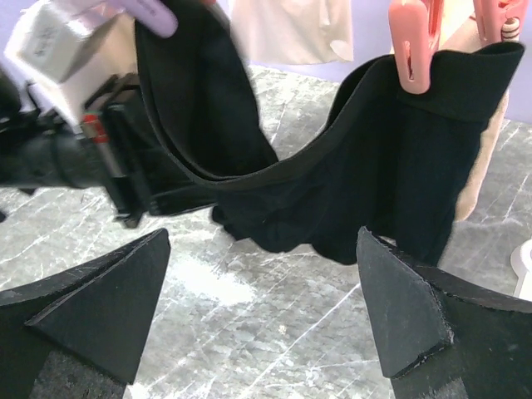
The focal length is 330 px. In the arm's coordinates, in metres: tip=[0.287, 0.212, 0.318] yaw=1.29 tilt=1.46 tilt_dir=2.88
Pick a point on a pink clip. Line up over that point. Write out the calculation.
Pink clip: pixel (412, 61)
Spot straight below the gripper: (311, 348)
Offset right in the picture ≈ 0.082 m
Offset up in the picture ≈ 0.089 m
Picture right, in the arm's axes = (cos(yaw), sin(yaw)) = (cos(1.29), sin(1.29)) = (0.277, 0.961)
Picture up, in the arm's axes = (-sin(yaw), cos(yaw)) = (-0.961, 0.277)
Move = offset right × picture right + offset up × picture up = 0.082 × (0.277, 0.961) + 0.089 × (-0.961, 0.277) = (-0.063, 0.103) m
New position = tip + move = (0.287, 0.212) + (-0.063, 0.103) = (0.224, 0.315) m
Length of the move = √((-0.063)² + 0.103²) = 0.121 m
Lined up before moving (within 0.02 m)? 0.121 ≥ 0.02, so no
